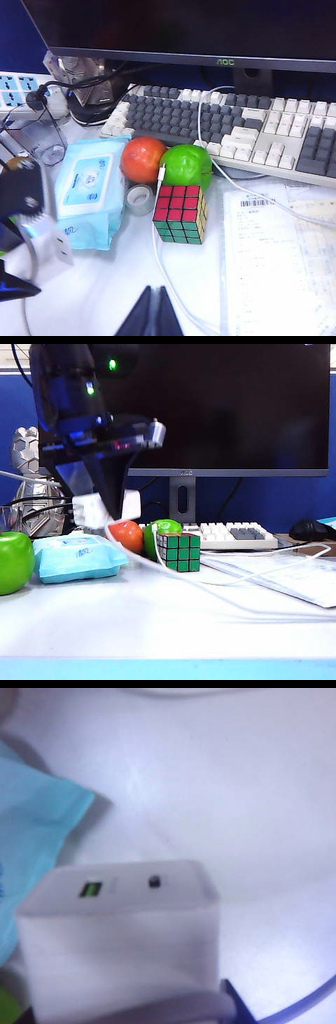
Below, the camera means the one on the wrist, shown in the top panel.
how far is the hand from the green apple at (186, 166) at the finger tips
34.9 cm
